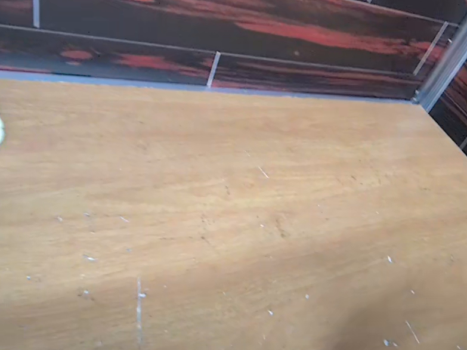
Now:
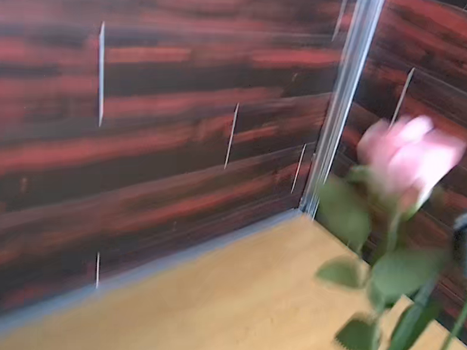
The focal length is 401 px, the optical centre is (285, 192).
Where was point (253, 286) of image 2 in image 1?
[361, 144]
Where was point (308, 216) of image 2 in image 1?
[422, 109]
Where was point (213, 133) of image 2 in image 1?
out of view
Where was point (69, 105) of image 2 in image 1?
out of view
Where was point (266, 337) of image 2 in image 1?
[372, 192]
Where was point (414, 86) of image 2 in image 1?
out of view
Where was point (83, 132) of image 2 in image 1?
out of view
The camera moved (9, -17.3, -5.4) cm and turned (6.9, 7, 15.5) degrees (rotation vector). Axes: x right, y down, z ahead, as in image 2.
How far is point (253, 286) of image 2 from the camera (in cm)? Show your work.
In image 1: (361, 144)
Lens distortion: small, but non-square pixels can throw off triangulation
Depth: about 72.4 cm
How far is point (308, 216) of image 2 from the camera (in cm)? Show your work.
In image 1: (422, 109)
Lens distortion: small, but non-square pixels can throw off triangulation
Depth: about 96.0 cm
